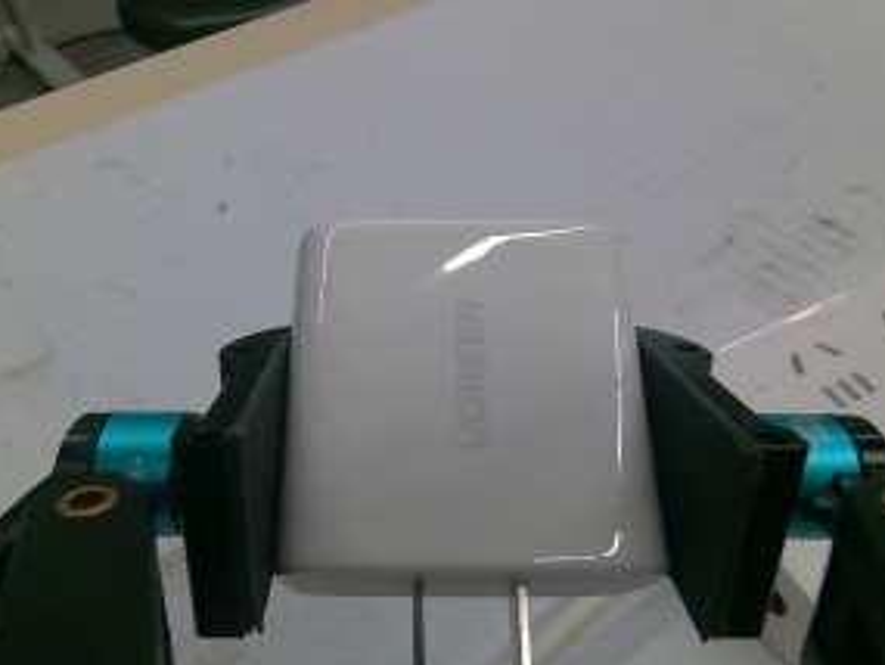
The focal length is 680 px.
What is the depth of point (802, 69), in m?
0.37
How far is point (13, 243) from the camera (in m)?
0.28
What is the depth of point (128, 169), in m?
0.32
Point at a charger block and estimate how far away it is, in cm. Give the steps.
Position in the image: (467, 470)
Edge pixels: (290, 410), (644, 410)
Span in the image = 644 − 290 = 354 px
Actual span ≈ 4.9 cm
Distance from the camera = focal length × actual span / span in the image = 680 × 4.9 / 354 = 9.4 cm
